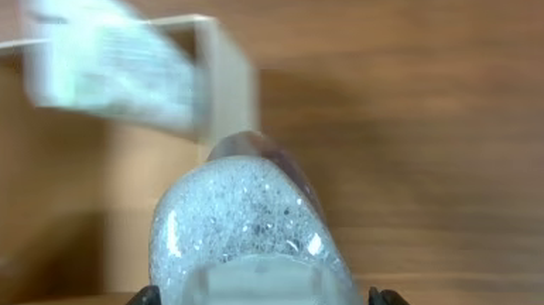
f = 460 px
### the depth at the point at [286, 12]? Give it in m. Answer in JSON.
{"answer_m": 0.38}

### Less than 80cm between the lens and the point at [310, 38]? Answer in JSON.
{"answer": true}

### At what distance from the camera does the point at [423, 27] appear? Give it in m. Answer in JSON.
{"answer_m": 0.36}

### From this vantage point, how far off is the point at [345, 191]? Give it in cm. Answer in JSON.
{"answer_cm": 35}

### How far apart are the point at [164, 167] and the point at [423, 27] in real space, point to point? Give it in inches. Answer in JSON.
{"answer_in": 9}

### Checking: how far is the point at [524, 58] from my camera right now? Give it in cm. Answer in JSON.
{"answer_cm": 33}

